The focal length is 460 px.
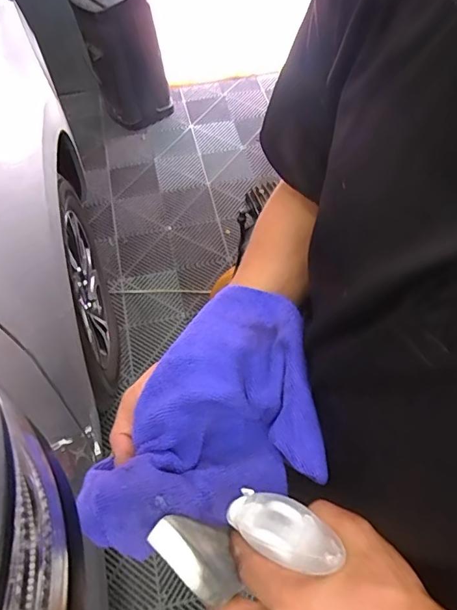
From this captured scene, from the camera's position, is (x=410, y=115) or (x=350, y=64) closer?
(x=410, y=115)

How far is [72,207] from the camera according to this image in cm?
116.7

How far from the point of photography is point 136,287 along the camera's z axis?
1525 mm

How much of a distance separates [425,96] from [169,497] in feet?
0.92

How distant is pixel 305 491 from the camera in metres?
0.35

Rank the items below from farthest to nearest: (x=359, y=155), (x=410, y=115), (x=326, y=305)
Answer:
(x=326, y=305), (x=359, y=155), (x=410, y=115)

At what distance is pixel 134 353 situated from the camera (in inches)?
56.01

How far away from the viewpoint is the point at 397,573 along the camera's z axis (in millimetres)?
275

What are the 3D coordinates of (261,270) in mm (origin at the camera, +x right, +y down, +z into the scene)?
(30, -31, 420)

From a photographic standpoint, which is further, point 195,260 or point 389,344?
point 195,260

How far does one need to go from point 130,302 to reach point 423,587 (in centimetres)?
131.3

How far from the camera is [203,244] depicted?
1.62 metres

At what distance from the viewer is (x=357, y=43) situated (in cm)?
23.5

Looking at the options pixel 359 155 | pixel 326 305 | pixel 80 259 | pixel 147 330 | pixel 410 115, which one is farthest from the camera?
pixel 147 330

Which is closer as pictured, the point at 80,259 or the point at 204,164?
the point at 80,259

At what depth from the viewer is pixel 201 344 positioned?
1.182 ft

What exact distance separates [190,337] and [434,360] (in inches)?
7.83

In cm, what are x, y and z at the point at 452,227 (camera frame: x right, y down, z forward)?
(9.1, -3.1, 18.5)

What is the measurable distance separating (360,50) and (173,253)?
1.39 m

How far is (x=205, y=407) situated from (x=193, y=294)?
1190mm

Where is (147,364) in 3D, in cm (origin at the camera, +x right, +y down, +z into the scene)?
(-24.7, 18.0, 140.2)

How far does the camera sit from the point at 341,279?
0.26 meters

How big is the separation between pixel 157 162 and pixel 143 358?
31.83 inches
